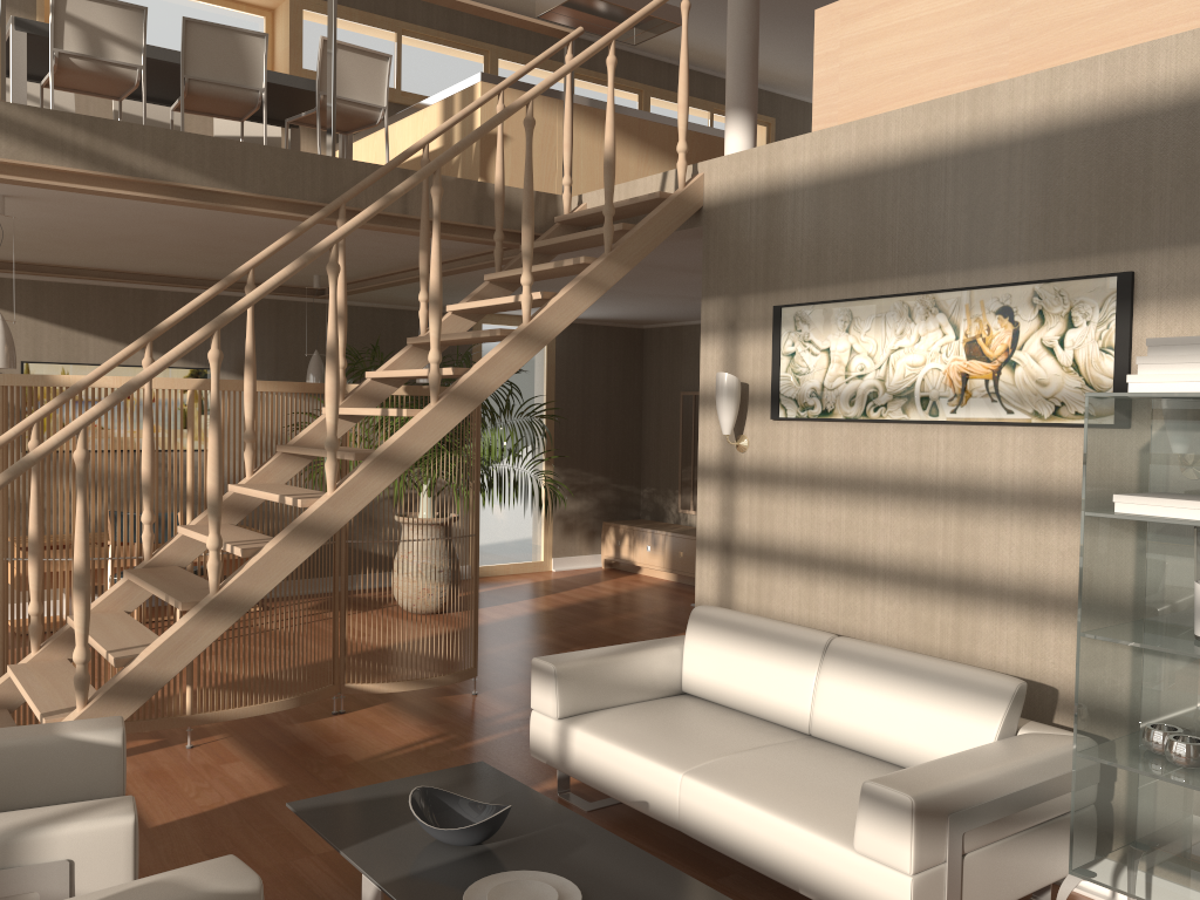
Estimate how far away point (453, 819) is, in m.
2.89
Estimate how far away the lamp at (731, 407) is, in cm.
459.3
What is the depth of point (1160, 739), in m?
2.74
